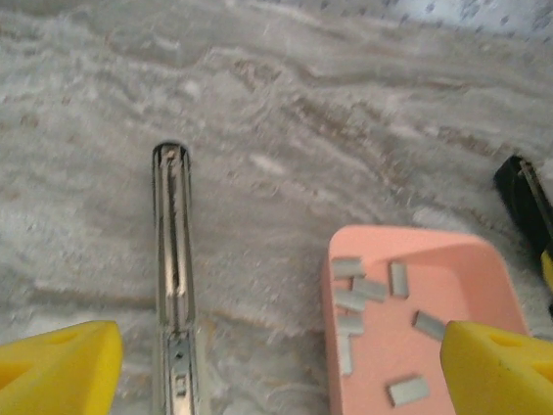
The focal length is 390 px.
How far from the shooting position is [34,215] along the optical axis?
0.273 metres

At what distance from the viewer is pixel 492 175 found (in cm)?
38.2

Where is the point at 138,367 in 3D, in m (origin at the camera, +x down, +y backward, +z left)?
(0.098, -0.236, 0.085)

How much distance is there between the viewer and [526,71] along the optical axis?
0.497 m

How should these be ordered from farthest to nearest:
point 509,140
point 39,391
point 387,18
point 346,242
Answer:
point 387,18
point 509,140
point 346,242
point 39,391

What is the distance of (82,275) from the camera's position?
0.846 ft

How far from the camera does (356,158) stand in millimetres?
360

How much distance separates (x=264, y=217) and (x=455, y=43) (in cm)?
38.6

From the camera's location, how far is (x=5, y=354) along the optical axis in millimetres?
72

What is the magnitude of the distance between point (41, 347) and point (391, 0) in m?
0.554

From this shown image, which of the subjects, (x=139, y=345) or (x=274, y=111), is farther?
(x=274, y=111)

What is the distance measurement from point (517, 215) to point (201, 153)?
29.2 centimetres

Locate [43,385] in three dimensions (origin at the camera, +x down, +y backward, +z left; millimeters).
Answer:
(30, -65, 40)

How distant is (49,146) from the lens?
0.305m

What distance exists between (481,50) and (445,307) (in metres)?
0.385

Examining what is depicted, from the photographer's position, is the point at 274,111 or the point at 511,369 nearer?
the point at 511,369

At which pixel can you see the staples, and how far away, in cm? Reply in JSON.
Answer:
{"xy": [369, 290], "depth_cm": 28.4}

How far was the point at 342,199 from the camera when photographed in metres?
0.332
